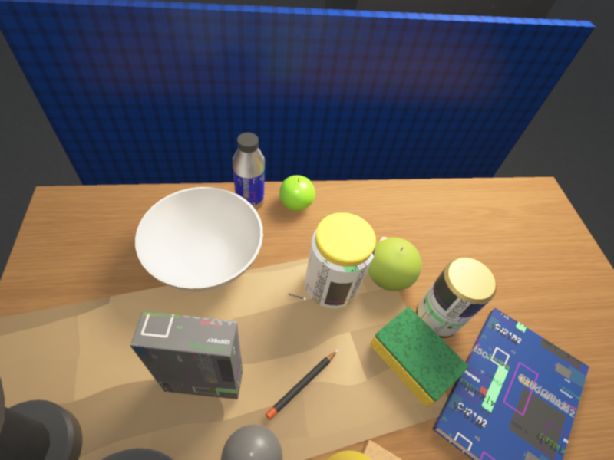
depth order the box at (190, 353) vs the jar at (338, 259) - farther: jar
dist the jar at (338, 259) to the box at (190, 353) (centimeters): 20.0
depth at the book at (513, 395) (centimeters): 51.5
the sponge at (418, 356) distance from lens (centimeters): 51.1
measured depth of the spot at pixel (53, 372) (centimeters): 49.3
the spot at pixel (247, 214) depth (from camera) (centimeters): 61.3
Distance (the book at (513, 395), the sponge at (418, 356)) (centimeters): 13.4
camera depth of the spot at pixel (263, 357) (centimeters): 52.8
